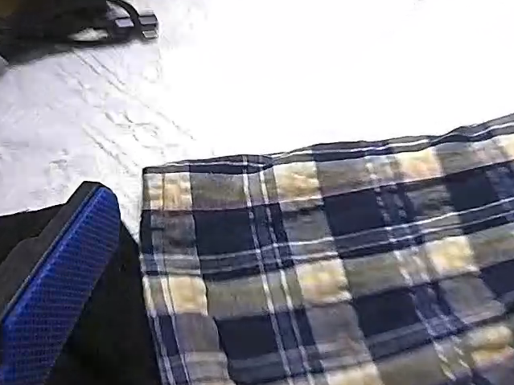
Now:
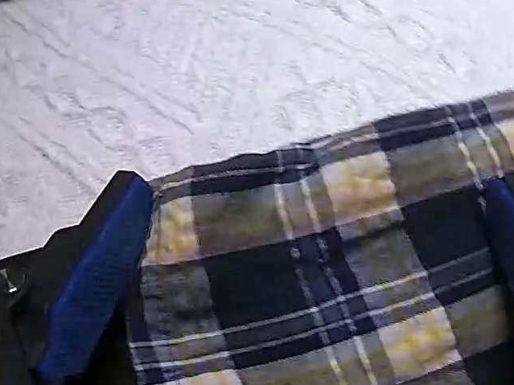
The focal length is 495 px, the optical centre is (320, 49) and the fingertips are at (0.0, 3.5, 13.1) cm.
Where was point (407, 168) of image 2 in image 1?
[329, 173]
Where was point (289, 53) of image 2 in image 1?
[272, 102]
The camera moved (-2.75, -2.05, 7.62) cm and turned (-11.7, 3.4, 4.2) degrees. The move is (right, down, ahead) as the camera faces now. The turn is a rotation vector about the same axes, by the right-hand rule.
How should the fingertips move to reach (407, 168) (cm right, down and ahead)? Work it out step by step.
Same point in image 1: (329, 173)
Lens distortion: small
Corrected for the turn = (329, 173) rotated by (11.7, -3.4, -4.2) degrees = (305, 70)
Disparity in x = 305 − 407 = -102 px
Pixels from centre = 305 − 320 = -15 px
Depth = (focal length × move right − pixels from centre × move ahead) ÷ disparity = (495 × (-2.75) − (-15) × 7.62) ÷ (-102) = (-1361.25 − (-114.3)) ÷ (-102) = -1246.95 ÷ (-102) = 12.2 cm
Right of the camera = (x − centre x) × depth ÷ focal length = (407 − 320) × 12.2 ÷ 495 = 2.1 cm
Down from the camera = (y − centre y) × depth ÷ focal length = (168 − 49) × 12.2 ÷ 495 = 2.9 cm
Offset = (right, down, depth) − fingertips = (2.1, 2.9, 12.2) − (0.0, 3.5, 13.1) = (2.1, -0.6, -0.9) cm
Between the fingers? maybe
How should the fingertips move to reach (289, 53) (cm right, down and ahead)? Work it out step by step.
Same point in image 1: (272, 102)
Lens distortion: small
Corrected for the turn = (272, 102) rotated by (11.7, -3.4, -4.2) degrees = (242, 5)
Disparity in y = 5 − 53 = -48 px
Pixels from centre = 5 − 49 = -44 px
Depth = (focal length × move down − pixels from centre × move ahead) ÷ disparity = (495 × (-2.05) − (-44) × 7.62) ÷ (-48) = (-1014.75 − (-335.28)) ÷ (-48) = -679.47 ÷ (-48) = 14.2 cm
Right of the camera = (x − centre x) × depth ÷ focal length = (289 − 320) × 14.2 ÷ 495 = -0.9 cm
Down from the camera = (y − centre y) × depth ÷ focal length = (53 − 49) × 14.2 ÷ 495 = 0.1 cm
Offset = (right, down, depth) − fingertips = (-0.9, 0.1, 14.2) − (0.0, 3.5, 13.1) = (-0.9, -3.4, 1.1) cm
Between the fingers? no
